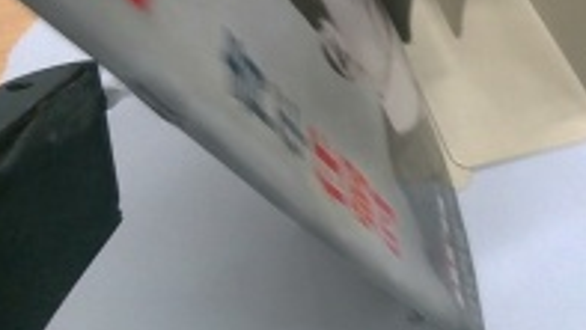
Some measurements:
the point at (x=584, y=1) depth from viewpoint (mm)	306
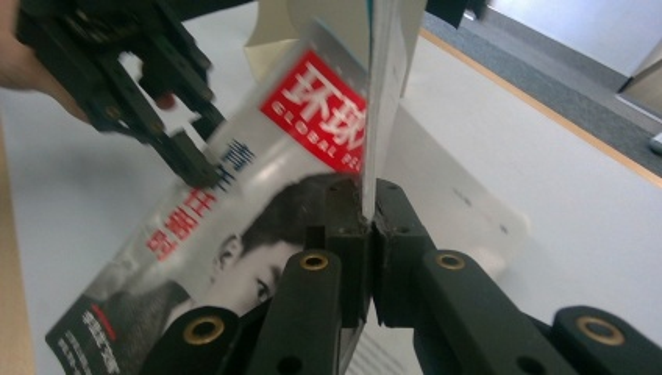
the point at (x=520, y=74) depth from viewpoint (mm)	1565
